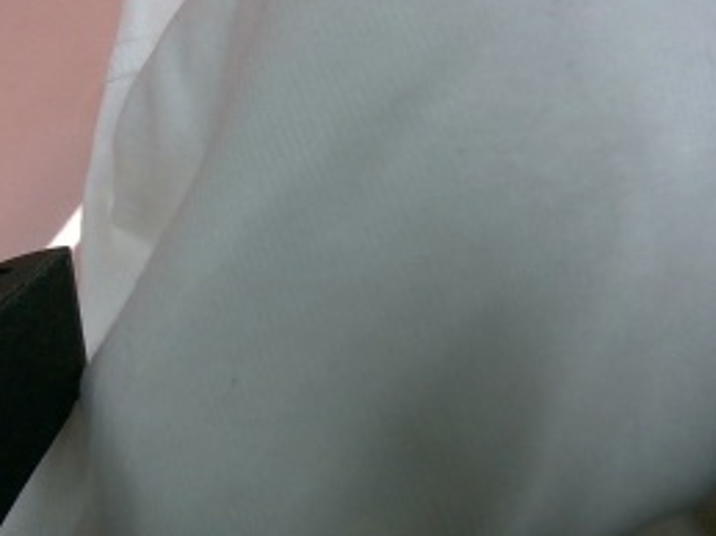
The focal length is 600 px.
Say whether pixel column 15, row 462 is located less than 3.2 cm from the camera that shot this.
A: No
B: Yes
A

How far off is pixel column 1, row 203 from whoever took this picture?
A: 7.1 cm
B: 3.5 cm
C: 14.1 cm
C

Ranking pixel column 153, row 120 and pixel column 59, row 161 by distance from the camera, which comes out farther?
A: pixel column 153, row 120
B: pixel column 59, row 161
B

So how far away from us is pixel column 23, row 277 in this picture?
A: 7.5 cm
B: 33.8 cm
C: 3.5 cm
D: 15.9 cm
A

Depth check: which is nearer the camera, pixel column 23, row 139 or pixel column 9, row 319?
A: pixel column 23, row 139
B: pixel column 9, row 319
B

